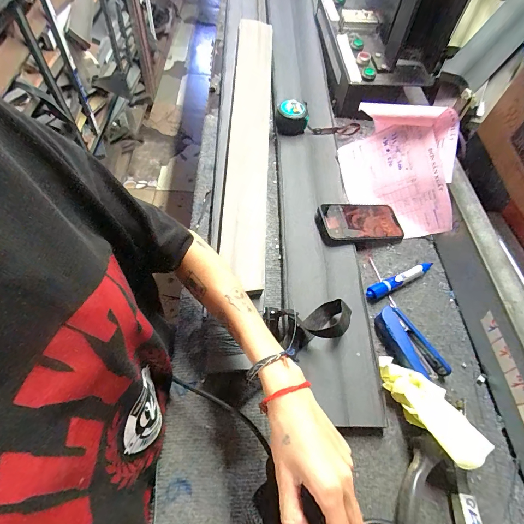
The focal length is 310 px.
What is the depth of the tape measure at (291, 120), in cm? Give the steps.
Edges: (291, 99), (291, 136)
True span parallel to the image plane ≈ 7.5 cm
Span in pixels = 136 - 99 = 37 px
Depth = focal length * true span / span in pixels = 310 * 7.5 / 37 = 62.8 cm
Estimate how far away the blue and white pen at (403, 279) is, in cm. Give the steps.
Edges: (366, 298), (432, 262)
True span parallel to the image plane ≈ 11.6 cm
Span in pixels = sqrt((432 - 366)^2 + (298 - 262)^2) = 75 px
Depth = focal length * true span / span in pixels = 310 * 11.6 / 75 = 47.9 cm
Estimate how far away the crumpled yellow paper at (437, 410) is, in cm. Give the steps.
Edges: (378, 361), (486, 458)
True span parallel to the image plane ≈ 17.0 cm
Span in pixels = sqrt((486 - 378)^2 + (458 - 361)^2) = 145 px
Depth = focal length * true span / span in pixels = 310 * 17.0 / 145 = 36.3 cm
